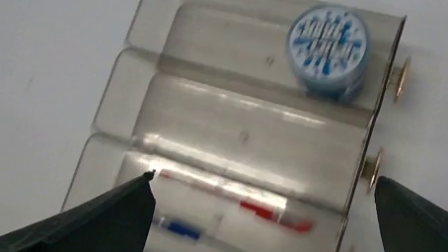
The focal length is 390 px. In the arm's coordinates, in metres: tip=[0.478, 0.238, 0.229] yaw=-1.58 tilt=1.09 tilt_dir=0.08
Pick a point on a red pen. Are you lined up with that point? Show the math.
Red pen: at (265, 213)
Spot straight below the gripper: (311, 207)
Offset right in the picture ≈ -0.040 m
Offset up in the picture ≈ -0.005 m
Picture right, in the arm's axes = (cos(yaw), sin(yaw)) = (cos(-1.58), sin(-1.58)) = (-0.009, -1.000)
Picture up, in the arm's axes = (-sin(yaw), cos(yaw)) = (1.000, -0.009)
Move = offset right × picture right + offset up × picture up = -0.040 × (-0.009, -1.000) + (-0.005) × (1.000, -0.009) = (-0.005, 0.040) m
New position = tip + move = (0.478, 0.238) + (-0.005, 0.040) = (0.473, 0.278) m
Length of the move = √((-0.005)² + 0.040²) = 0.040 m
Lined up (within 0.02 m)? 0.040 ≥ 0.02, so no
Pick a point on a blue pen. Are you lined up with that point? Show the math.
Blue pen: at (184, 228)
Spot straight below the gripper: (311, 207)
Offset right in the picture ≈ -0.117 m
Offset up in the picture ≈ -0.020 m
Picture right, in the arm's axes = (cos(yaw), sin(yaw)) = (cos(-1.58), sin(-1.58)) = (-0.009, -1.000)
Picture up, in the arm's axes = (-sin(yaw), cos(yaw)) = (1.000, -0.009)
Move = offset right × picture right + offset up × picture up = -0.117 × (-0.009, -1.000) + (-0.020) × (1.000, -0.009) = (-0.019, 0.117) m
New position = tip + move = (0.478, 0.238) + (-0.019, 0.117) = (0.459, 0.355) m
Length of the move = √((-0.019)² + 0.117²) = 0.119 m
Lined up (within 0.02 m)? 0.119 ≥ 0.02, so no
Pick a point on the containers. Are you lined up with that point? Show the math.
Containers: at (200, 100)
Spot straight below the gripper: (311, 207)
Offset right in the picture ≈ -0.105 m
Offset up in the picture ≈ 0.100 m
Picture right, in the arm's axes = (cos(yaw), sin(yaw)) = (cos(-1.58), sin(-1.58)) = (-0.009, -1.000)
Picture up, in the arm's axes = (-sin(yaw), cos(yaw)) = (1.000, -0.009)
Move = offset right × picture right + offset up × picture up = -0.105 × (-0.009, -1.000) + 0.100 × (1.000, -0.009) = (0.101, 0.104) m
New position = tip + move = (0.478, 0.238) + (0.101, 0.104) = (0.579, 0.342) m
Length of the move = √(0.101² + 0.104²) = 0.145 m
Lined up (within 0.02 m)? 0.145 ≥ 0.02, so no
